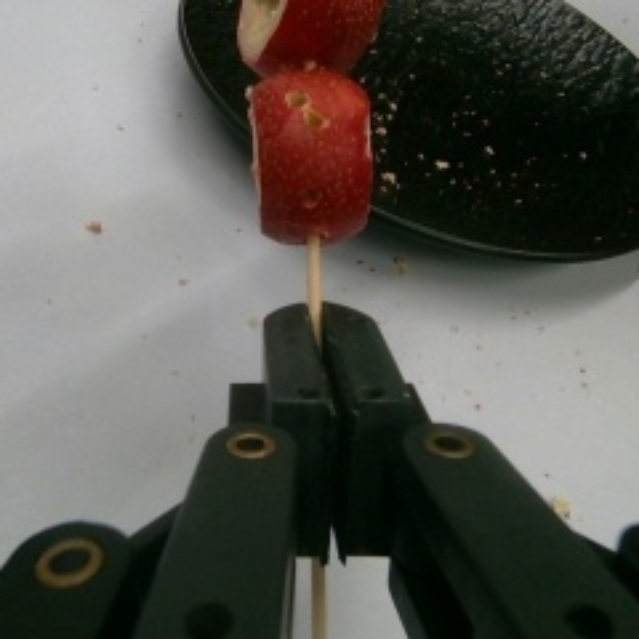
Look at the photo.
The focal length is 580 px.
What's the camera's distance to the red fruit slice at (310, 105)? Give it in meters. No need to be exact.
It's 0.09m away.
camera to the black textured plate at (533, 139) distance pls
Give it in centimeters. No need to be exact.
23cm.
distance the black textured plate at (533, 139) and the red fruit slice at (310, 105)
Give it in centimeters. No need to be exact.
They're about 18cm apart.
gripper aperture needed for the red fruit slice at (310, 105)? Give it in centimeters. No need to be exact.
Close to 2cm.
